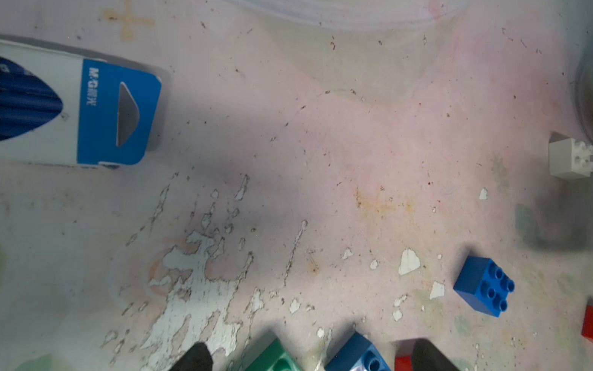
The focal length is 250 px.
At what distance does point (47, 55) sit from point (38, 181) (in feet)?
0.178

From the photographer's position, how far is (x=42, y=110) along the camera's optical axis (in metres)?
0.120

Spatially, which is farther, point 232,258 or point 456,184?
point 456,184

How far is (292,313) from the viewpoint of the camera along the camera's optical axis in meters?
0.157

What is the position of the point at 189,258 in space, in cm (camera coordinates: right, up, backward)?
(-6.0, -3.9, -14.4)

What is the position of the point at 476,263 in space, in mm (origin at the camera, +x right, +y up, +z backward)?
(146, -59, -194)

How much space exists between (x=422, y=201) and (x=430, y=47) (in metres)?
0.124

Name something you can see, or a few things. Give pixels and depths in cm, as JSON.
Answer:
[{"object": "white square studded brick", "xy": [570, 157], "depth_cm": 23.6}]

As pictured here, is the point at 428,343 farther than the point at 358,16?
No

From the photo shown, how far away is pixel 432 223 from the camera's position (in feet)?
0.643

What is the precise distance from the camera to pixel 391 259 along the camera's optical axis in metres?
0.181

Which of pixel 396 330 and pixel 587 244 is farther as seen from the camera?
pixel 587 244

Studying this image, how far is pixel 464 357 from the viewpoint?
19.2cm

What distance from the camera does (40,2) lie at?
0.140 m

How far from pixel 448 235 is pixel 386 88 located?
121 millimetres

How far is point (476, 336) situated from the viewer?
197 millimetres

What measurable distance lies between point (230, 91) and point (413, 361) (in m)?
0.159

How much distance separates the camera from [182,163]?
149 mm
